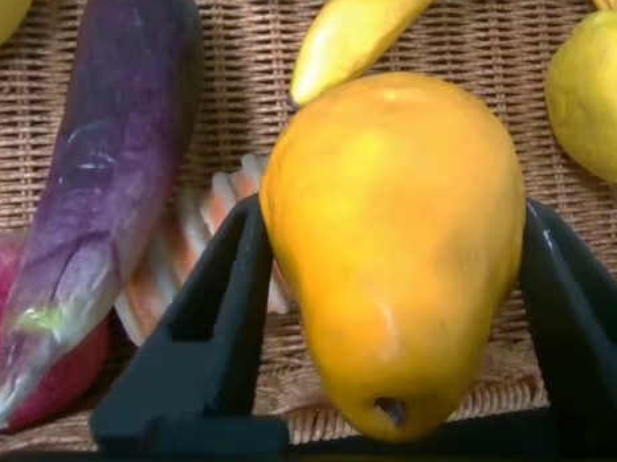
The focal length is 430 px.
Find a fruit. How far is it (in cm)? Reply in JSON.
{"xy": [393, 188], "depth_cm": 8.4}
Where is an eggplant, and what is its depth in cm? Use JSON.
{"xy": [138, 65], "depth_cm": 14.7}
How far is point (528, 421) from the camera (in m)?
0.20
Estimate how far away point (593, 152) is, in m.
0.20
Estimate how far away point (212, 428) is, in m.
0.06
